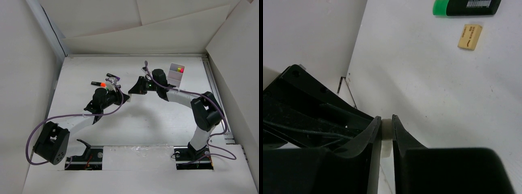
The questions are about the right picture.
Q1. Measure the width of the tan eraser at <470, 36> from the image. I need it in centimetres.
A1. 2.3 centimetres.

